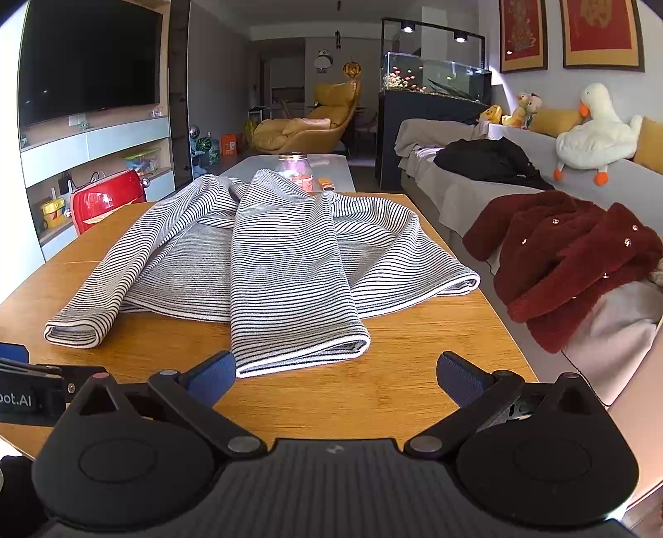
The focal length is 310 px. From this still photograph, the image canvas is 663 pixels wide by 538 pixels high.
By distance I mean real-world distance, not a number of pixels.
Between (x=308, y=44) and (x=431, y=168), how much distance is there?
17.354 ft

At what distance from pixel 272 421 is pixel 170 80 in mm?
3210

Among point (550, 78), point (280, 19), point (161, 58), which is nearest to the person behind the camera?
point (550, 78)

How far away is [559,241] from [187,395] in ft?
2.31

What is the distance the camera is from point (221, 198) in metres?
0.39

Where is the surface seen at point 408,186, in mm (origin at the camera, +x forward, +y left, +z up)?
(2216, -554, 720)

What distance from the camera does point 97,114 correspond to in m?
1.48

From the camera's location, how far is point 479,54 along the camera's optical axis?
2.18 metres

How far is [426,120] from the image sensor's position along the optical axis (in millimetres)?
2151

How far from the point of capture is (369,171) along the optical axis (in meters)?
3.32

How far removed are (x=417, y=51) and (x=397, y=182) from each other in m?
2.45

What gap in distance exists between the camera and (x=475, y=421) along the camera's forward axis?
6.2 centimetres

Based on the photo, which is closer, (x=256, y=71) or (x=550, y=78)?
(x=550, y=78)

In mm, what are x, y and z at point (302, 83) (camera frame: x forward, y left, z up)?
(5350, 671, 4022)

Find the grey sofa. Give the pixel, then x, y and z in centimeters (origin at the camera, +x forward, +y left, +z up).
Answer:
(464, 207), at (116.1, -52.5, 30.1)

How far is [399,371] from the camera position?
7.76 inches

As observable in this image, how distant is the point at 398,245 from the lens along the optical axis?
30.1cm

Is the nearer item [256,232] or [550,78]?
[256,232]
